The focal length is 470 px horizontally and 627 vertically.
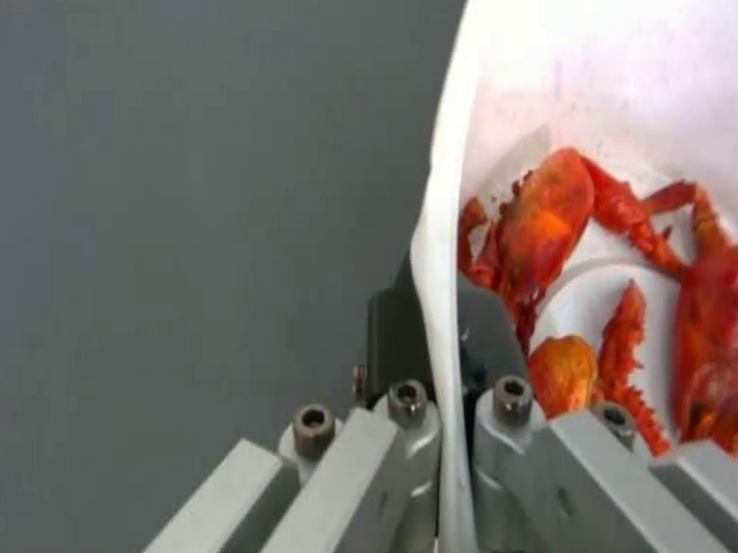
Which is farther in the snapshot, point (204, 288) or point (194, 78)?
point (194, 78)

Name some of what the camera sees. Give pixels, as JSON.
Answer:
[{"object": "thin white bowl wall", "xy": [444, 319]}]

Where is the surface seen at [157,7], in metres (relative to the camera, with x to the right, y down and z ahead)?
(-0.119, -0.114, 0.264)

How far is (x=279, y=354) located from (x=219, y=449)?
0.120 ft

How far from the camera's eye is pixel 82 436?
0.604 ft

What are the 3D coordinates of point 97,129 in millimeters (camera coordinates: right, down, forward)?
(-135, -55, 234)

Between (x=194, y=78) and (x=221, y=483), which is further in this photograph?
(x=194, y=78)

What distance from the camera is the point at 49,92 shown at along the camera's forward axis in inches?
9.51

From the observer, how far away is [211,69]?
25.0 cm

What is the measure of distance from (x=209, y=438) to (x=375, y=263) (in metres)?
0.089

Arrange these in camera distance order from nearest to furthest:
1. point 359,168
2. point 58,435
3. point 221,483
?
point 221,483
point 58,435
point 359,168

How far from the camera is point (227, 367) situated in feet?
0.639

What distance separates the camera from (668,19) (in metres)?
0.173

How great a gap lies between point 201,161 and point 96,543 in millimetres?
131

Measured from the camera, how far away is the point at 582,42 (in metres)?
0.176

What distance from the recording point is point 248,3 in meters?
0.267

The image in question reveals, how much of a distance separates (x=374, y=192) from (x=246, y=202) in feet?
0.201

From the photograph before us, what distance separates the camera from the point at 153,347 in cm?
19.7
